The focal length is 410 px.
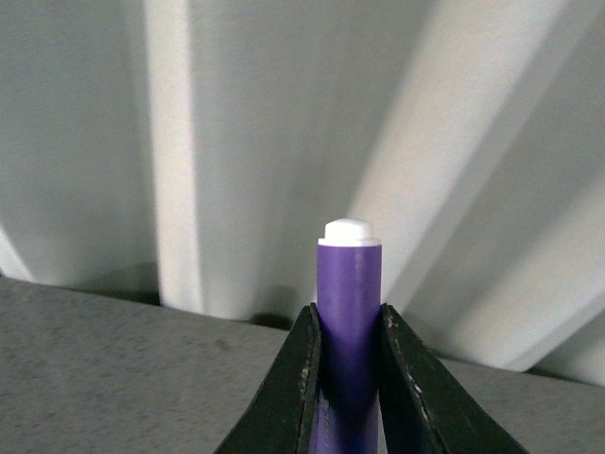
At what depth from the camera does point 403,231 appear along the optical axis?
27.6cm

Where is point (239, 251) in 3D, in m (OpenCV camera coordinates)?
(-0.050, 0.019, 0.327)

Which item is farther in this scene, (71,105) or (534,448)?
(534,448)

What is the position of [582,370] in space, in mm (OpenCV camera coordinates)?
(300, 153, 428)

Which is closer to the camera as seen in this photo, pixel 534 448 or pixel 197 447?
pixel 197 447

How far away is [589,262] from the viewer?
0.971 feet

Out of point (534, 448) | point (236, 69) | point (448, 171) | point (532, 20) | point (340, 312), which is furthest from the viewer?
point (534, 448)

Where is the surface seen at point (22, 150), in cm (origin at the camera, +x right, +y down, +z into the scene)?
(-19.1, -5.2, 28.0)

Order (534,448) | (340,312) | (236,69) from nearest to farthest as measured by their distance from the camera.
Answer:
(340,312)
(236,69)
(534,448)

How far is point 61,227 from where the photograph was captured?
340 millimetres

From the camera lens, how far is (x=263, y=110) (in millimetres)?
242

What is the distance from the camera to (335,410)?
0.089 m

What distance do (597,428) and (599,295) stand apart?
161 mm

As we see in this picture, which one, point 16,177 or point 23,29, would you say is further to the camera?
point 16,177

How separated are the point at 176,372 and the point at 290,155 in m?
0.199

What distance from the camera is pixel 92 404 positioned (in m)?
0.302

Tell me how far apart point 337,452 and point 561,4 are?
0.630ft

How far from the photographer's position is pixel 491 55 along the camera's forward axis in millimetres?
187

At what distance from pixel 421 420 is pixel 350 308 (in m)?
0.029

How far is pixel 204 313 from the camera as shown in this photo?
378 mm

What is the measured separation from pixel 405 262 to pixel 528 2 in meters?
0.176

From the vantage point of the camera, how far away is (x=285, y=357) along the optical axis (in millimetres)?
78

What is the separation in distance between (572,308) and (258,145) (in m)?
0.276
